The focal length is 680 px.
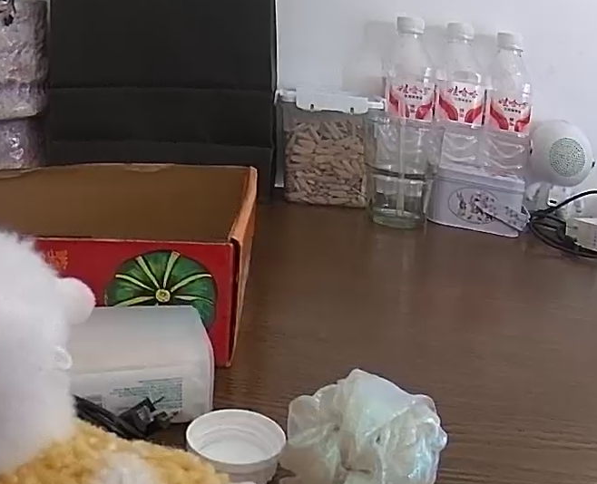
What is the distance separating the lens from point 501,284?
56.6cm

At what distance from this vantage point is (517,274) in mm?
603

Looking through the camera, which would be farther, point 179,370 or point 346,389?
point 179,370

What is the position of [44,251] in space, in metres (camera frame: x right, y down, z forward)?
(-0.133, 0.002, 0.342)

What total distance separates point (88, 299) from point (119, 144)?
59.4cm

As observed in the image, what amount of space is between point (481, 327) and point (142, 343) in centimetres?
25.9

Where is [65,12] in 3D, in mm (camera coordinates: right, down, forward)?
(-249, -278, 721)

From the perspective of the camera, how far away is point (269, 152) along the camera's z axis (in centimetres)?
75.1

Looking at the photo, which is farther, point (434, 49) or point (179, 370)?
point (434, 49)

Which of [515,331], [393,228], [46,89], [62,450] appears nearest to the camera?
[62,450]

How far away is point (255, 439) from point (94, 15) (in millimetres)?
605

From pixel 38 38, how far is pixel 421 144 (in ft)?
1.492

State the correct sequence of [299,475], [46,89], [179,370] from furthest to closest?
1. [46,89]
2. [179,370]
3. [299,475]

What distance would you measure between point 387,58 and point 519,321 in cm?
44.7

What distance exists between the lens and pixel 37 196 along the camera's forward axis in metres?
0.569

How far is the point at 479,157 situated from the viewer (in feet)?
2.634

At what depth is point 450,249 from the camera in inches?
25.52

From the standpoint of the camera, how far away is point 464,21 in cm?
81.3

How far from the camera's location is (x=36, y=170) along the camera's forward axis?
56.3 cm

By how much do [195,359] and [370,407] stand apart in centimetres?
9.3

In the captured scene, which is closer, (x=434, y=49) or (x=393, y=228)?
(x=393, y=228)

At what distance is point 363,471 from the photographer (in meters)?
0.229

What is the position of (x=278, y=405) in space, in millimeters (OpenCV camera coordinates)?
(-9, 82, 333)
